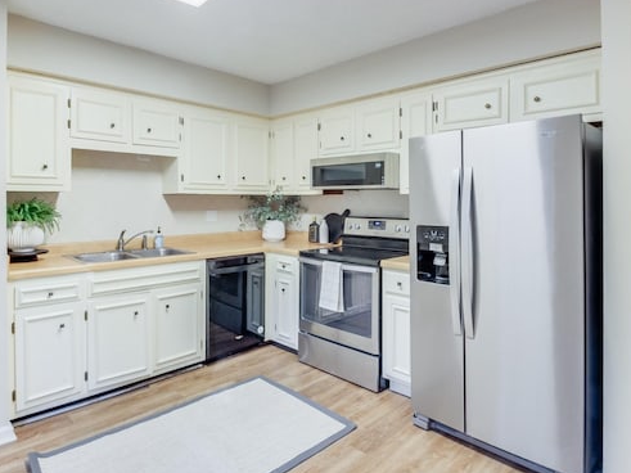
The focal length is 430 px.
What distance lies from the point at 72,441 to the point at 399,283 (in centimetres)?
217

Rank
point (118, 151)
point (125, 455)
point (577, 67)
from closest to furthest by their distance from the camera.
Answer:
point (125, 455) < point (577, 67) < point (118, 151)

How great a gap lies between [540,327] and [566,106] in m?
1.33

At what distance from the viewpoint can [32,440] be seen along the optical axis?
90.0 inches

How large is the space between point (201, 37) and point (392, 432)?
2.91 m

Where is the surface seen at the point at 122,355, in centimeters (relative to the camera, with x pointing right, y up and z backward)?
(-134, -83, -288)

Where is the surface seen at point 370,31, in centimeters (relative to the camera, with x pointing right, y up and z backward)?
(38, 143, -304)

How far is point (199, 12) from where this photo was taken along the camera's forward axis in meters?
2.63

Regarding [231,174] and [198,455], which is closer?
[198,455]

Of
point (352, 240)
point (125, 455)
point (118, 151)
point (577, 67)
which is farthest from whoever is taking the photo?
point (352, 240)

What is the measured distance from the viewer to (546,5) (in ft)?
8.65

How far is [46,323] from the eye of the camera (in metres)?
2.50

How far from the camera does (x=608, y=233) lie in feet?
6.66

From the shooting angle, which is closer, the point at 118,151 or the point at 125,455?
the point at 125,455

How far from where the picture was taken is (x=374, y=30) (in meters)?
3.02

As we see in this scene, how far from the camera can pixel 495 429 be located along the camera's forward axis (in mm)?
2289

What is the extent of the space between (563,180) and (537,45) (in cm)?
112

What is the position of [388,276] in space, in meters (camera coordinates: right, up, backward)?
(0.49, -0.28, -2.98)

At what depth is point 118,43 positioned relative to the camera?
309 centimetres

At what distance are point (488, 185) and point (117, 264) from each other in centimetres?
230

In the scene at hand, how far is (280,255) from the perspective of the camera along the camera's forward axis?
146 inches

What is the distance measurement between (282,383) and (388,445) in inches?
38.2

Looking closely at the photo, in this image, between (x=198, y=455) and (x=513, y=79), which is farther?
(x=513, y=79)
